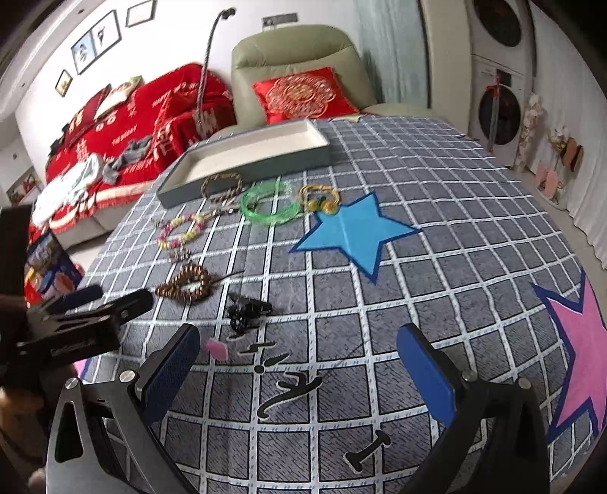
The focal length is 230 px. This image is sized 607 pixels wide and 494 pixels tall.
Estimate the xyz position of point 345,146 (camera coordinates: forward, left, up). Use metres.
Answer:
(0.388, -0.089, 0.207)

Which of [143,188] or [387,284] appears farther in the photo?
[143,188]

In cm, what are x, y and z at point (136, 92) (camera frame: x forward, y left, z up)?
(111.8, 123.2, 128.1)

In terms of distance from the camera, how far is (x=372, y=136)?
41.3cm

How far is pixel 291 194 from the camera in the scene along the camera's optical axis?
0.282 m

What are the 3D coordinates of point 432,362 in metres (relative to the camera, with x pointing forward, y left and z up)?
(0.072, -0.051, -0.039)

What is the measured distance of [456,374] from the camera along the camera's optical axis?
0.202 feet

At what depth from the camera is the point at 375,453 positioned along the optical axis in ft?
0.328

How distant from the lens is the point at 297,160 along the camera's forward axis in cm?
32.5

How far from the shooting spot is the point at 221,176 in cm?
31.8

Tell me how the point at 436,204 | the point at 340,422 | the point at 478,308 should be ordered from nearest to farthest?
1. the point at 340,422
2. the point at 478,308
3. the point at 436,204

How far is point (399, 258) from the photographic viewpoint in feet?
0.656

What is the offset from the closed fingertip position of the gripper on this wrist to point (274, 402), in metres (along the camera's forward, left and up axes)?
(0.004, 0.016, -0.058)

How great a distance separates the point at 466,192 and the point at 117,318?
1.290 feet

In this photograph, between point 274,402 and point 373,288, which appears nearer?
point 274,402

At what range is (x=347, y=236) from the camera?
23.0 centimetres

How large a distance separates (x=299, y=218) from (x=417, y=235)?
13.1cm

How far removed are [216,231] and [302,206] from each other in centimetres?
10.9

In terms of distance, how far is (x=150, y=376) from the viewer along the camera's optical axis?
65mm

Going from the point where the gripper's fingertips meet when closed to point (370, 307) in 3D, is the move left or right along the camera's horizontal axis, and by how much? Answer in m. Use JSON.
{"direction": "right", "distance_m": 0.055}

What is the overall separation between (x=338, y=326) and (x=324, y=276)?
50 millimetres

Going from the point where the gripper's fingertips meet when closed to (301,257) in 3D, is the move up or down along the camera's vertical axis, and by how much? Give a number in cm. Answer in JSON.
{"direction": "up", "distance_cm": 3.8}

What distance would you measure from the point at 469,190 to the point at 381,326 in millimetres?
252

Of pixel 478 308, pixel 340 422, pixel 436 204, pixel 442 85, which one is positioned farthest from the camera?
pixel 442 85

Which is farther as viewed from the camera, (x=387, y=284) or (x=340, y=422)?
(x=387, y=284)

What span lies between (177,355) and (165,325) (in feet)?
0.435

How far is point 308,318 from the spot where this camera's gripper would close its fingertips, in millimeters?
48
